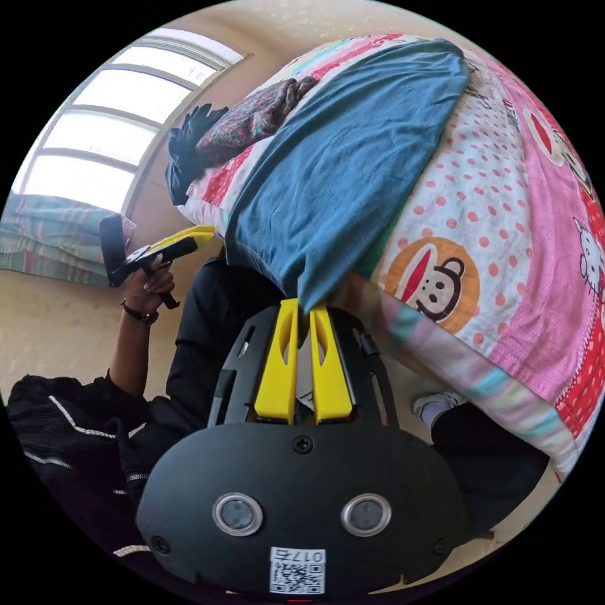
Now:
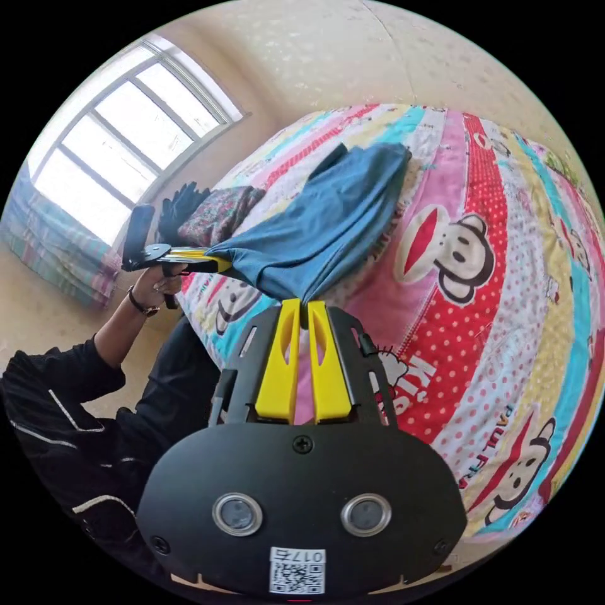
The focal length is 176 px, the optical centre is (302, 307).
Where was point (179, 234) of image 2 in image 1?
[199, 147]
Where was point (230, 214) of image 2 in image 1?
[275, 100]
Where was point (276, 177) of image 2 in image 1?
[324, 70]
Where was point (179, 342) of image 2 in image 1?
[219, 276]
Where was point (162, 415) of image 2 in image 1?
[205, 402]
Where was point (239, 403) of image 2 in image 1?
on the gripper
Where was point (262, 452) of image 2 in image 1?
on the gripper
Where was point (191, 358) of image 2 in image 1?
[242, 298]
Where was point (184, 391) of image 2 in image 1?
hidden
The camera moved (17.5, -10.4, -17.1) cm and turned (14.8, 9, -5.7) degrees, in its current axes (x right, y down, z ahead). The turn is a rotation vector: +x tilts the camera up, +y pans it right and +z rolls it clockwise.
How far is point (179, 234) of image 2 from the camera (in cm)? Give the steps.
Match in image 1: (199, 147)
Lens distortion: too large to triangulate
Depth by eye ≈ 56.3 cm
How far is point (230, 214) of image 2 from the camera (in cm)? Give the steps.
Match in image 1: (275, 100)
Lens distortion: too large to triangulate
Depth by eye ≈ 50.3 cm
